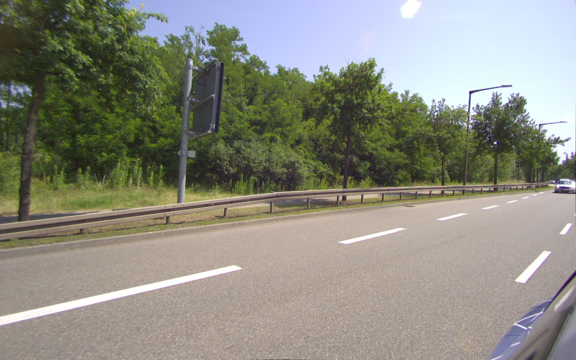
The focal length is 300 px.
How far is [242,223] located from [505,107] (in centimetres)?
3210

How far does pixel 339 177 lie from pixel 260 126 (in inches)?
281

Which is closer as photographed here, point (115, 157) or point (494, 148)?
point (115, 157)

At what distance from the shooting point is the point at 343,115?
1358 cm

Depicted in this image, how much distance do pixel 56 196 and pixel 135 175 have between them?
4.97m

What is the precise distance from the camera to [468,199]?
20.2 metres

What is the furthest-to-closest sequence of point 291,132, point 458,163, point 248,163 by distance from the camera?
point 458,163 > point 291,132 > point 248,163

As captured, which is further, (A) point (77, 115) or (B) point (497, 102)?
(B) point (497, 102)

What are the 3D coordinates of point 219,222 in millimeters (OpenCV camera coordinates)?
(-1897, 1296, 8692)

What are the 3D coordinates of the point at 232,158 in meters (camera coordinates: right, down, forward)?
(-3.20, -1.06, 18.59)

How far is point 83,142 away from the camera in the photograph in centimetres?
1415

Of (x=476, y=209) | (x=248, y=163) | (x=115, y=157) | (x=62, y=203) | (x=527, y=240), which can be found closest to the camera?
(x=527, y=240)

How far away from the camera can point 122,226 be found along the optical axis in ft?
25.1

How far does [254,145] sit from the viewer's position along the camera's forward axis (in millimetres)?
18733

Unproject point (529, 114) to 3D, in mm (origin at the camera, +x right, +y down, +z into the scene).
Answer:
(23978, -5872, 29144)

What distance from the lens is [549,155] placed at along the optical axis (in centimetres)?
4466

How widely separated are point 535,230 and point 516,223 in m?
1.20

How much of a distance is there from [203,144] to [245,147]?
2.59m

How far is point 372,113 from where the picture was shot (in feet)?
45.2

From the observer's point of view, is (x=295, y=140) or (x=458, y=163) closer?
(x=295, y=140)

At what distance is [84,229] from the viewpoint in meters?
7.34

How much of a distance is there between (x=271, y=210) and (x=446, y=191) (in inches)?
679

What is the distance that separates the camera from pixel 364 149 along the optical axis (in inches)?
998
